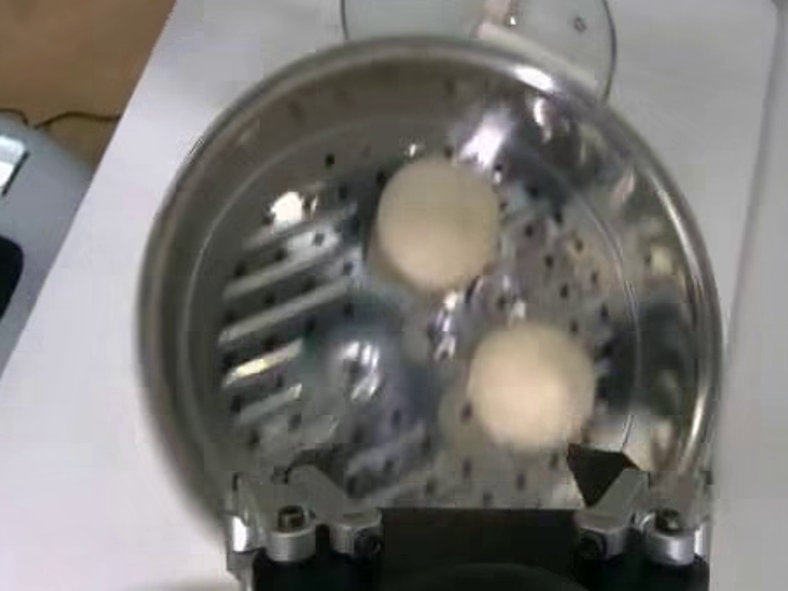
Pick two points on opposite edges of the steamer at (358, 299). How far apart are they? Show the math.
Real size ≈ 29.0 cm
Opposite edges: (141, 307), (714, 288)
Size in pixels = √((714 - 141)² + (307 - 288)²) = 573 px
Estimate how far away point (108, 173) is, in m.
0.472
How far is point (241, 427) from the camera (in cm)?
31.7
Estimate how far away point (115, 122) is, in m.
1.218
